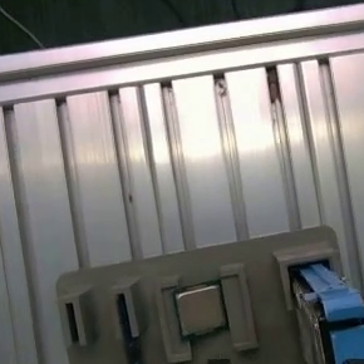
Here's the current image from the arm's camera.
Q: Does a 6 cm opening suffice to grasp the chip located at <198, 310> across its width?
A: yes
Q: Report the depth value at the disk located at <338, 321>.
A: 21.3 cm
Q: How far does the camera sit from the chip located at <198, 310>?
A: 35.2 cm
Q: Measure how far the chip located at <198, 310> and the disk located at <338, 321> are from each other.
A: 16.1 cm
